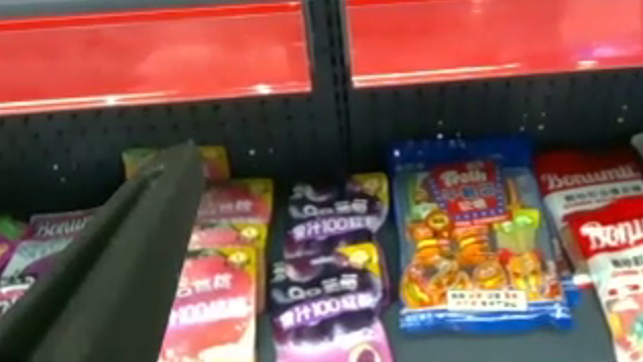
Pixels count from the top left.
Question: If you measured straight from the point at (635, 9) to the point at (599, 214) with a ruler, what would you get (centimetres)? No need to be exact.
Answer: Just about 42 cm.

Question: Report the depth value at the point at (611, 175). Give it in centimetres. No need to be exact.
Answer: Depth: 70 cm.

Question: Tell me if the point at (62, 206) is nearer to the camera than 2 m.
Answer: Yes

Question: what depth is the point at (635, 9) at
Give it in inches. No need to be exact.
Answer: About 11 in.

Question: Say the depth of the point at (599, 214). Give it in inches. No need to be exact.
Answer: Somewhere near 25 in.

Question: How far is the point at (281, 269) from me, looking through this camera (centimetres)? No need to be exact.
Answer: Estimated at 68 cm.

